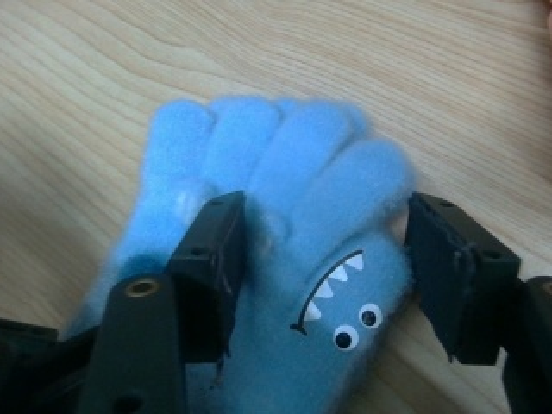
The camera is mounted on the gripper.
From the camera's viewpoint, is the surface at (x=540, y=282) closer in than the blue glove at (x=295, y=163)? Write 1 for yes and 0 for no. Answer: 1
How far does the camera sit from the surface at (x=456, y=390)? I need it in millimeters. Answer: 93 millimeters
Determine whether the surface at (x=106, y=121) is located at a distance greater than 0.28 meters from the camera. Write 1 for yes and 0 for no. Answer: 0
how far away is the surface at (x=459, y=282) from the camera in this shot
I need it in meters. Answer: 0.067 meters
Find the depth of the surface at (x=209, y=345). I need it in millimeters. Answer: 70 millimeters
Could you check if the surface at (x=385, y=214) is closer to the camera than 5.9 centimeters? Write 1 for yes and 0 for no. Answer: 0
